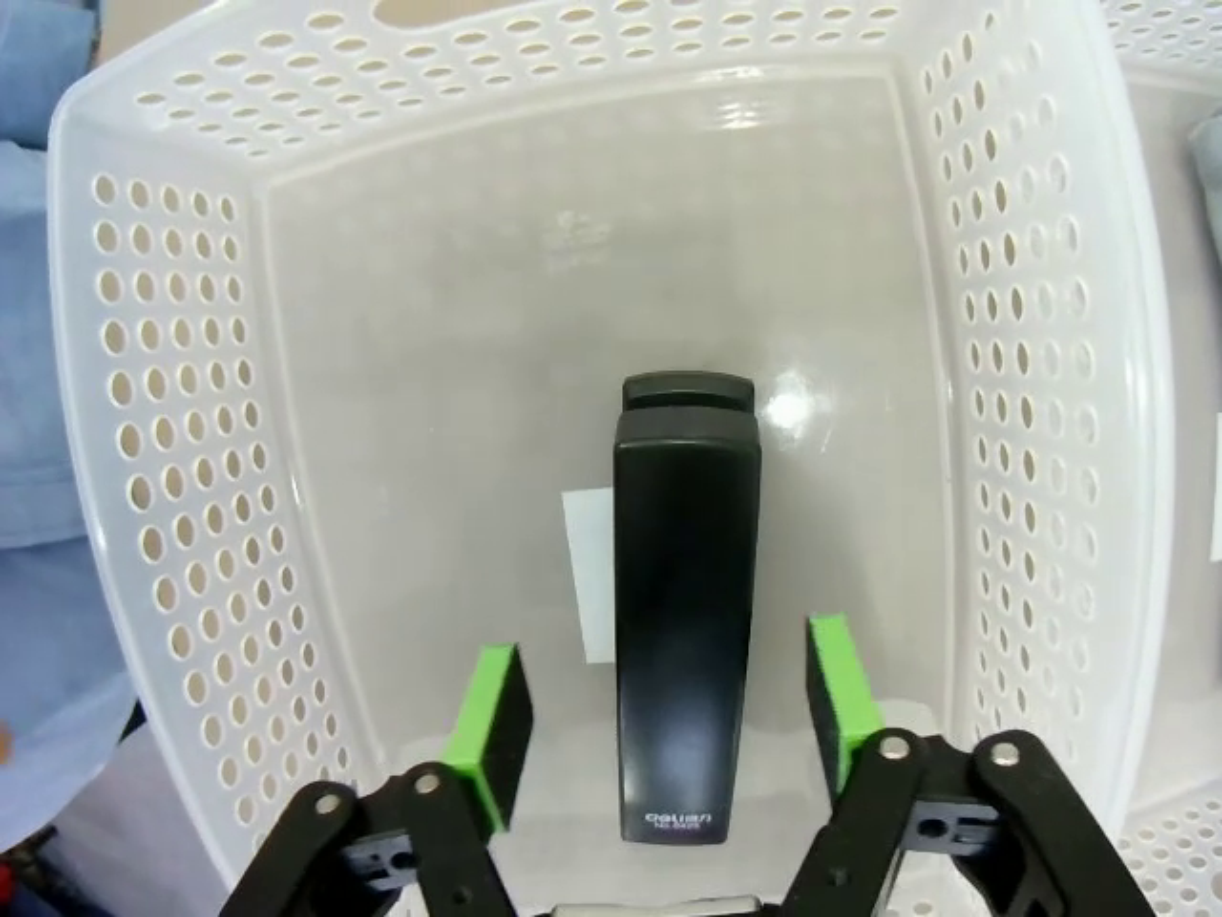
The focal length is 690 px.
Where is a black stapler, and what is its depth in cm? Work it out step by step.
Pixel: (686, 612)
Edge pixels: (615, 608), (751, 608)
Size in pixels = 751 − 615 = 136 px
Physical size ≈ 2.8 cm
Depth = focal length × physical size / size in pixels = 690 × 2.8 / 136 = 14.2 cm
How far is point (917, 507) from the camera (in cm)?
17.6
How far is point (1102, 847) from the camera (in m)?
0.065
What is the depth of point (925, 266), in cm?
16.4
